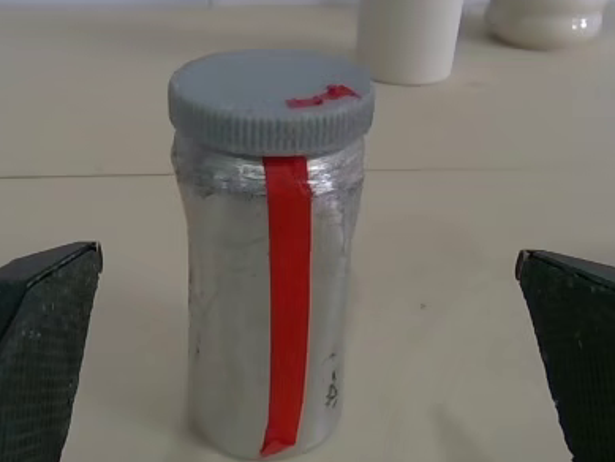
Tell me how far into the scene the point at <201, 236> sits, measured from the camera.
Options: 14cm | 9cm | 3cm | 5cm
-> 14cm
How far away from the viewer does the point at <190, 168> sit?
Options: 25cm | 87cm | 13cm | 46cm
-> 13cm
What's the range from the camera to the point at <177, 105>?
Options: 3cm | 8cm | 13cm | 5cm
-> 13cm
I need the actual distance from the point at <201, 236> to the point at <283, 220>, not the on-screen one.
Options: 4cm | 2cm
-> 2cm
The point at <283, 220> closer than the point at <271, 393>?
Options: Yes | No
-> Yes
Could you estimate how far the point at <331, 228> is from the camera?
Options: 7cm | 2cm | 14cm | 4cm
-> 14cm
